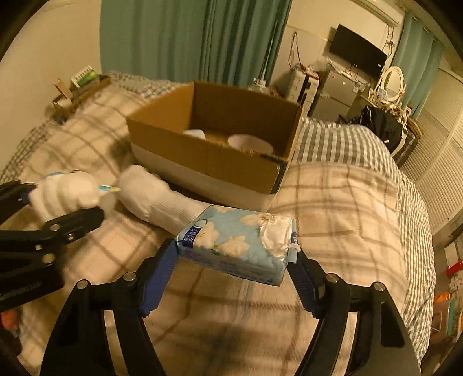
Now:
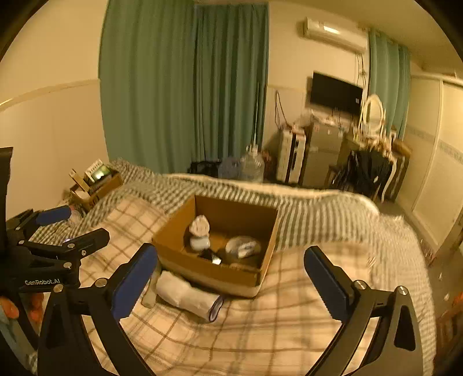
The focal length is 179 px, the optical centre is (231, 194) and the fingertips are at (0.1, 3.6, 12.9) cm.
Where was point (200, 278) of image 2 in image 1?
[187, 178]
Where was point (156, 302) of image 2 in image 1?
[116, 212]
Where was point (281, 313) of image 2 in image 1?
[304, 243]
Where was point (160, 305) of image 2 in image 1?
[123, 217]
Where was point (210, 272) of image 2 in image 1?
[204, 165]
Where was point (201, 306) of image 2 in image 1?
[180, 219]
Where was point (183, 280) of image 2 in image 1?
[158, 178]
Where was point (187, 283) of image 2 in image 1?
[163, 184]
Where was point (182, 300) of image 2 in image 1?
[153, 208]
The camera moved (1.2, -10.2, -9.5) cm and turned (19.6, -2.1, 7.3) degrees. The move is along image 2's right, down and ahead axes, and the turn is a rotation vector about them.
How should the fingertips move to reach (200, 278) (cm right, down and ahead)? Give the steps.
Match in image 1: (187, 178)
Lens distortion: too large to triangulate
Estimated depth ≈ 30.8 cm
Right of the camera ≈ -5.8 cm
Down from the camera ≈ 16.0 cm
From the fingertips = (right, down, depth) - fingertips = (-5.8, 16.0, 30.8) - (0.1, 3.6, 12.9) = (-5.9, 12.4, 17.9) cm
Between the fingers? no
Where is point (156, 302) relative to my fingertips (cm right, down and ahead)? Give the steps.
Match in image 1: (116, 212)
Lens distortion: too large to triangulate
Estimated depth ≈ 27.1 cm
Right of the camera ≈ -14.2 cm
Down from the camera ≈ 20.6 cm
From the fingertips = (right, down, depth) - fingertips = (-14.2, 20.6, 27.1) - (0.1, 3.6, 12.9) = (-14.3, 17.0, 14.2) cm
Between the fingers? no
